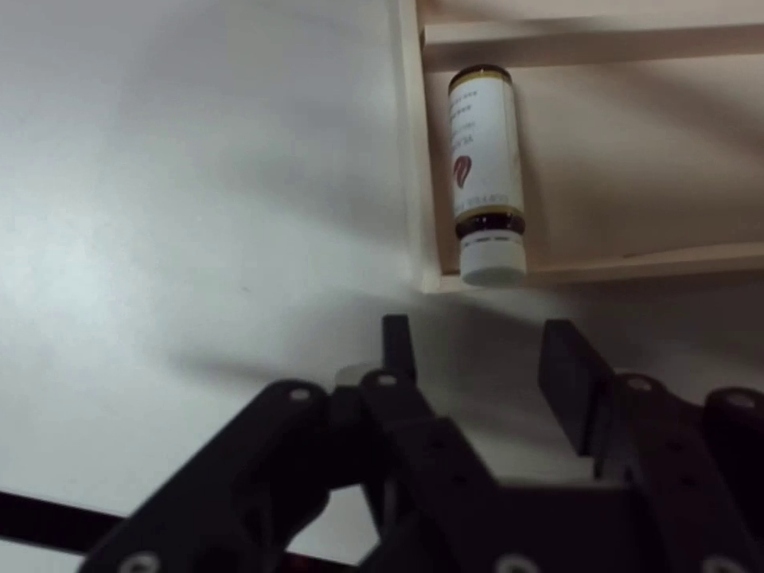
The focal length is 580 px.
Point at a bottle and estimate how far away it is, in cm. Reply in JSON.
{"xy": [487, 144], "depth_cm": 20.7}
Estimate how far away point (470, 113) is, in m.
0.212
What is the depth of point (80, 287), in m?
0.222
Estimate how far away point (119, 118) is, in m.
0.221
